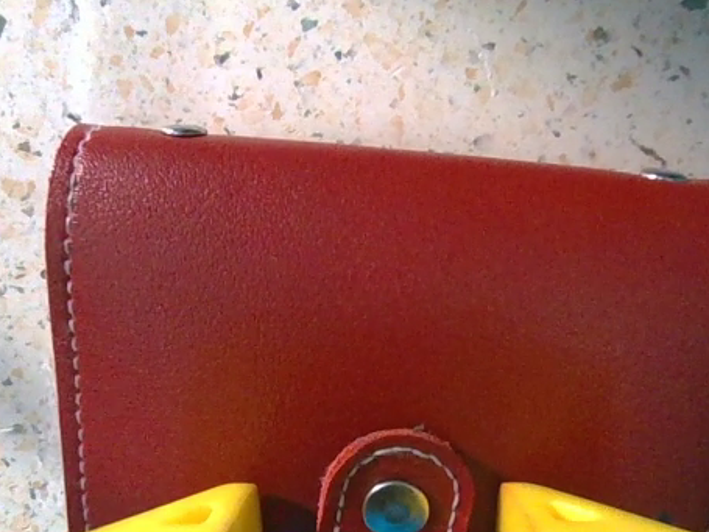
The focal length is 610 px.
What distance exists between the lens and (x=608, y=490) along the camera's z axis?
88mm

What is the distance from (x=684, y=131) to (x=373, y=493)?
77 mm

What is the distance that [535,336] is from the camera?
0.084 meters

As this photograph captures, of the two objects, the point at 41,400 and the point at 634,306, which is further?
the point at 41,400

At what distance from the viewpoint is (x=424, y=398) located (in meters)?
0.086

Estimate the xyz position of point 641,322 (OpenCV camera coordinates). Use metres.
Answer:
(0.040, 0.008, 0.083)

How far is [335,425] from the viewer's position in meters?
0.088

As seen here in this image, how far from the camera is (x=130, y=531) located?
0.241ft

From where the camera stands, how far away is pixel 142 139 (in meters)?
0.089

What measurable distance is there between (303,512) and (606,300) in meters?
0.054

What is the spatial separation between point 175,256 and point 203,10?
0.044 metres

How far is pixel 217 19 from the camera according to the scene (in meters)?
0.102

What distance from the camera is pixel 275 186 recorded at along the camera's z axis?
8.5 centimetres

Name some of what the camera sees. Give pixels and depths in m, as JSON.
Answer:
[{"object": "holder", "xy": [413, 314], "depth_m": 0.085}]

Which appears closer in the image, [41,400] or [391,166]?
[391,166]

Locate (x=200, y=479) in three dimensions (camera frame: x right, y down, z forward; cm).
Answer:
(-2.3, 3.2, 9.1)
